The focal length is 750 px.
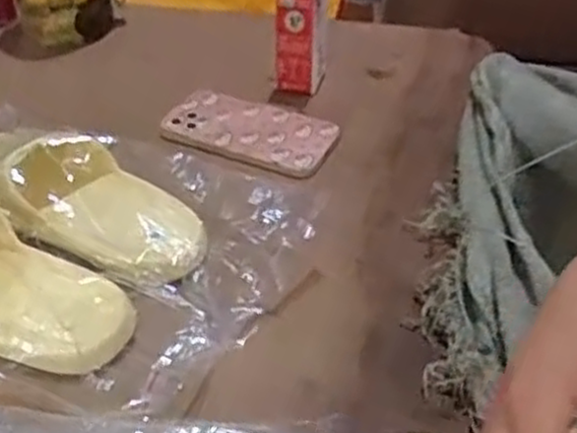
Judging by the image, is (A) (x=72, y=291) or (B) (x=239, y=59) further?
(B) (x=239, y=59)

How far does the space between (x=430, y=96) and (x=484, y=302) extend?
1.004 feet

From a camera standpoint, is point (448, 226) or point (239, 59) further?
point (239, 59)

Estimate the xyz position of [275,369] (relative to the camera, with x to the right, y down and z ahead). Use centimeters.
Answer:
(-0.9, 10.5, 51.1)

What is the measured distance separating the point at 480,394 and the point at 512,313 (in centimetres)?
6.3

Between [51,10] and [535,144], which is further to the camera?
[51,10]

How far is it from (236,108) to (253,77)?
4.15 inches

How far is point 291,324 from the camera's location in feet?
1.79

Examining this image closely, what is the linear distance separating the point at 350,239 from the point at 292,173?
0.09 metres

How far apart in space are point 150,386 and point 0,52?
1.769 ft

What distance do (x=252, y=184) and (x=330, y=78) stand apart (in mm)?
236

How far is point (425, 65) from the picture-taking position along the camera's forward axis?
800 mm

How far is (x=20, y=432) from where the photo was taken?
0.44 metres

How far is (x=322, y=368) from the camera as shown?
20.46 inches

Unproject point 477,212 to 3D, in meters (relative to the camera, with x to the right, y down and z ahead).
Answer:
(0.144, -0.001, 0.600)

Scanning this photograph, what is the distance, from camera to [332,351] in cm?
53.3

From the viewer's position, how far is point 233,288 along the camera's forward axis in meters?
0.55

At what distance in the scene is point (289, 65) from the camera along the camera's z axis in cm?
75.5

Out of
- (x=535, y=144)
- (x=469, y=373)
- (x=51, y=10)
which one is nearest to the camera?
(x=469, y=373)

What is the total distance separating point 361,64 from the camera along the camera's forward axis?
806 mm

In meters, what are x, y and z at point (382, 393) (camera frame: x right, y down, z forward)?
(0.064, 0.121, 0.511)

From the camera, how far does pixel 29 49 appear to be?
0.83m

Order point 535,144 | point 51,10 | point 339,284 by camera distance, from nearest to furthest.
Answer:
point 339,284 < point 535,144 < point 51,10
